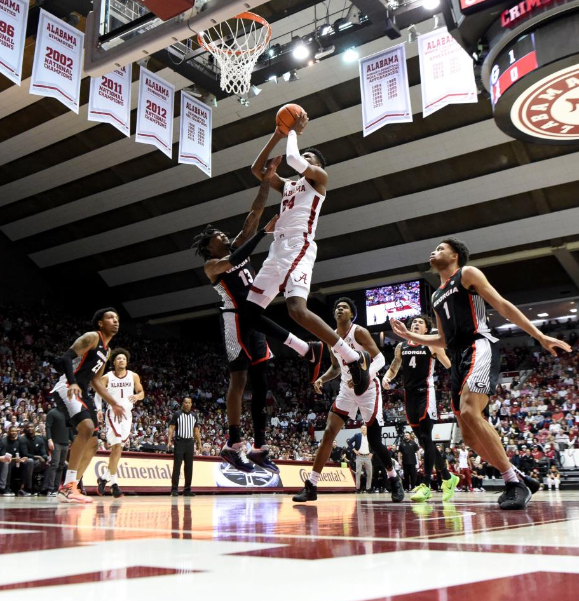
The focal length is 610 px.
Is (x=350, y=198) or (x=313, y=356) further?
(x=350, y=198)

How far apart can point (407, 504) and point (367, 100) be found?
30.5 ft

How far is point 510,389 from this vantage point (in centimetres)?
2495

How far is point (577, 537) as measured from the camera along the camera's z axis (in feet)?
6.80

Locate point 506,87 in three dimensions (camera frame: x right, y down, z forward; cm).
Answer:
(270, -265, 762)

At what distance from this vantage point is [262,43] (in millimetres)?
12954

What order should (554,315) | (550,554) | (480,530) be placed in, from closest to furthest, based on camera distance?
(550,554) < (480,530) < (554,315)

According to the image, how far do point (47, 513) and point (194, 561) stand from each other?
9.49ft

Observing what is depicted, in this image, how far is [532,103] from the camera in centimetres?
784

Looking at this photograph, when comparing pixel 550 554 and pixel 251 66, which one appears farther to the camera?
pixel 251 66

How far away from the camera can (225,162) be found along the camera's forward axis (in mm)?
22972

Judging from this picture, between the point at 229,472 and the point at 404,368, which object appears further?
the point at 229,472

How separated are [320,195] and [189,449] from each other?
6623 mm

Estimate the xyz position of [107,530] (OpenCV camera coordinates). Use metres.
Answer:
(-0.74, 0.93, 2.49)

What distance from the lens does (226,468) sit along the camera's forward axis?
1336cm

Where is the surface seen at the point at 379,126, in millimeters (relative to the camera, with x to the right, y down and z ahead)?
(1801, -3481, 12259)

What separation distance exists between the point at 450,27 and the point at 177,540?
748 cm

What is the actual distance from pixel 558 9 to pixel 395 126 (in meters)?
14.2

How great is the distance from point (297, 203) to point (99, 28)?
4.53m

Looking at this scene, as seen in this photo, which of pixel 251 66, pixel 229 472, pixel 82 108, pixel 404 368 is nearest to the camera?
pixel 404 368

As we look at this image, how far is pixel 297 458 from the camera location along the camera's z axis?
20.6 meters

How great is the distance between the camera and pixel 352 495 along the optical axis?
10.5 m

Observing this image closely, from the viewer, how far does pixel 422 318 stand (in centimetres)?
708
